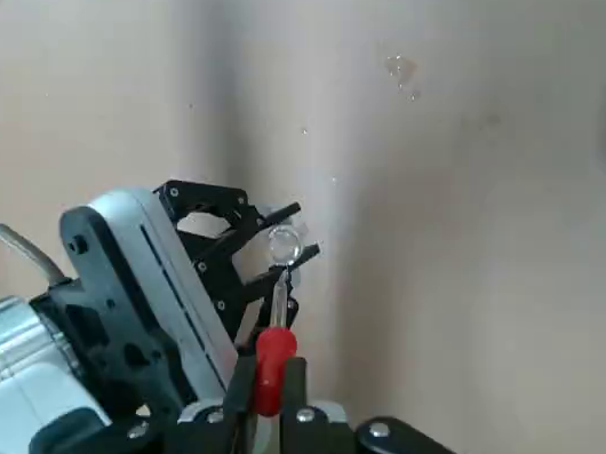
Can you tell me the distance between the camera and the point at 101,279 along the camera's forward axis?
158 millimetres

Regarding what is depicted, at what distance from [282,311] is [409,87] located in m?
0.31

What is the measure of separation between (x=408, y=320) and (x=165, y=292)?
0.37 metres

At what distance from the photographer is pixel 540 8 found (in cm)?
36.4

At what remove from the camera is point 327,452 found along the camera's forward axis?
9.2 centimetres

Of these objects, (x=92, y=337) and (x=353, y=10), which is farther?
(x=353, y=10)

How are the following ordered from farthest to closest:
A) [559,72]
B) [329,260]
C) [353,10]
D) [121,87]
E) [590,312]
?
1. [121,87]
2. [329,260]
3. [353,10]
4. [590,312]
5. [559,72]

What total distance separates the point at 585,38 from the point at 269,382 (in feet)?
1.24

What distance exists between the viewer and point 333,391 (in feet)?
1.80

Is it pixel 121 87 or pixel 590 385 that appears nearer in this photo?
pixel 590 385

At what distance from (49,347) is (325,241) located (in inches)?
14.08

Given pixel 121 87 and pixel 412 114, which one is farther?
pixel 121 87

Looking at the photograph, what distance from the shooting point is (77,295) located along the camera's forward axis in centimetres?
17.1

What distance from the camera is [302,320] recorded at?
0.55m

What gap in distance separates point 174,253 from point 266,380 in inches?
2.39

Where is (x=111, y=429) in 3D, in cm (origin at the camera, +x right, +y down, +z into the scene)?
(-4.5, 4.8, 10.4)

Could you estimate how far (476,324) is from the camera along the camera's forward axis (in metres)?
0.44

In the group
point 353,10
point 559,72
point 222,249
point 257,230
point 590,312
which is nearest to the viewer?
point 222,249

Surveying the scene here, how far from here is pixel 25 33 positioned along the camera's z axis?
0.72 meters

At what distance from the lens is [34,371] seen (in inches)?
6.72

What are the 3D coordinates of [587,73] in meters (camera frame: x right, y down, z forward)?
(0.230, -0.124, 0.358)

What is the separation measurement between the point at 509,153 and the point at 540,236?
3.12 inches

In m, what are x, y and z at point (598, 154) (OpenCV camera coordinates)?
(0.244, -0.060, 0.365)
